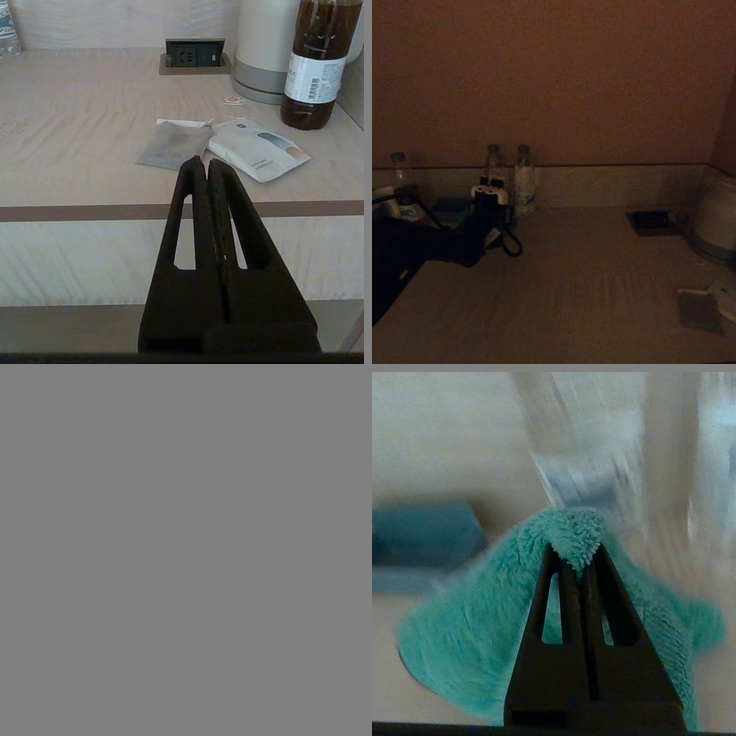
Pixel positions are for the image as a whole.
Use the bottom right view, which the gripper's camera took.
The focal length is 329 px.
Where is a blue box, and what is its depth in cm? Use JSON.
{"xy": [415, 543], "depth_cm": 28.0}
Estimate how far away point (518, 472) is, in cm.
23.6
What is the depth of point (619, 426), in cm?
16.4
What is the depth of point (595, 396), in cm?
16.6
